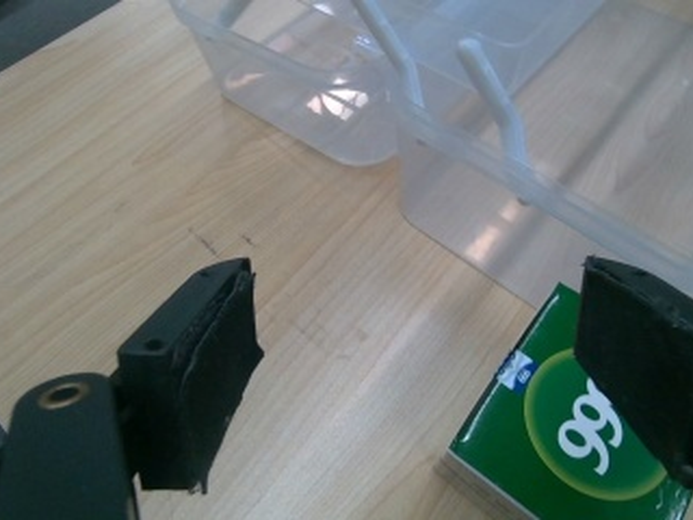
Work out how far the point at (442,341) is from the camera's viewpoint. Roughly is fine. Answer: 0.27 m
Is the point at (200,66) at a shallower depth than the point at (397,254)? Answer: No
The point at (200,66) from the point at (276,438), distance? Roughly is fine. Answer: 0.31 m
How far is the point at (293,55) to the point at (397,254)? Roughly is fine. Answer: 0.21 m
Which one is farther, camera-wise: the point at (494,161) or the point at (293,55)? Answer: The point at (293,55)
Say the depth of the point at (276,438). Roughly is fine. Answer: 0.25 m
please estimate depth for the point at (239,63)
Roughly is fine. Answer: 0.32 m
